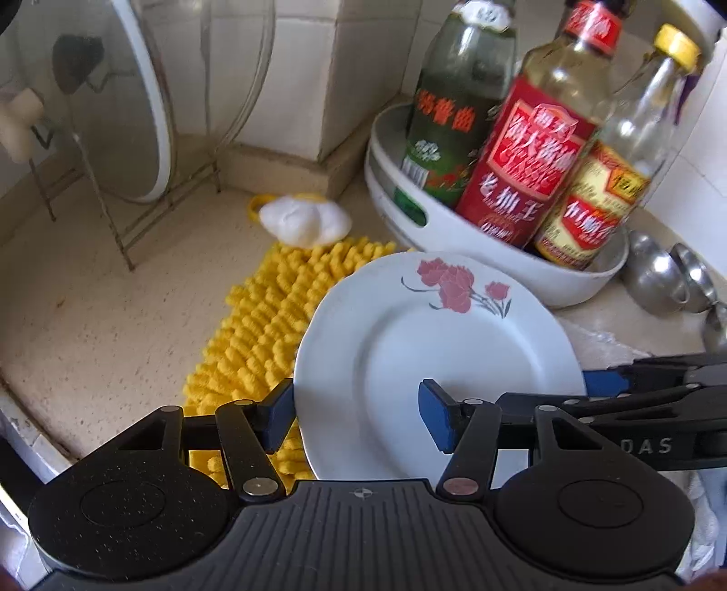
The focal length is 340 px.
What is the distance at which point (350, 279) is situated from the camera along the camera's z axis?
0.179 metres

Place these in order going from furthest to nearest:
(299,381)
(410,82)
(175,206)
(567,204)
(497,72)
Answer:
(410,82) → (175,206) → (567,204) → (497,72) → (299,381)

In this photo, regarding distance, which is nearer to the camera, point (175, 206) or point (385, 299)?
point (385, 299)

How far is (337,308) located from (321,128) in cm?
16.5

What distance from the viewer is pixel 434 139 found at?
222 mm

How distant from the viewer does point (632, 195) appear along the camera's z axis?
0.167m

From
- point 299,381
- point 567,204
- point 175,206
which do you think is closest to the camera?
point 299,381

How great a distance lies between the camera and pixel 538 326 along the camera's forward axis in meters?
0.191

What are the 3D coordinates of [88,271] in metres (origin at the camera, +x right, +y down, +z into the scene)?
(-0.227, -0.030, 0.215)

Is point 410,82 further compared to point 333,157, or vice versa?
point 410,82

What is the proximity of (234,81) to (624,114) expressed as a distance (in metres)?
0.281

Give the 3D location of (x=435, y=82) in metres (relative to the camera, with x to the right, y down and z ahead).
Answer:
(0.050, -0.154, 0.193)

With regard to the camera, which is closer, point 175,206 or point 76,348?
point 76,348

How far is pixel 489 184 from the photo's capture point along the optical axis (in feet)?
0.661

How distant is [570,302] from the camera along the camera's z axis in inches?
10.03

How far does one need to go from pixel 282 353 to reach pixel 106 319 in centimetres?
14.1

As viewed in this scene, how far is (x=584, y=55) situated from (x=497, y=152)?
8.9 centimetres

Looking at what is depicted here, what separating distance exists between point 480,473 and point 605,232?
22.4 cm

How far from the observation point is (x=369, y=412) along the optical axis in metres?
0.155

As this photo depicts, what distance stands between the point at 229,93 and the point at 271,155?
6.9 centimetres

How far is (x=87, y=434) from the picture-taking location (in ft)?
0.487

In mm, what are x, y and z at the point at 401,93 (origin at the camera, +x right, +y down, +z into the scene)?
(56, -309, 422)

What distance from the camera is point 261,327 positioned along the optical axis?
0.649 ft
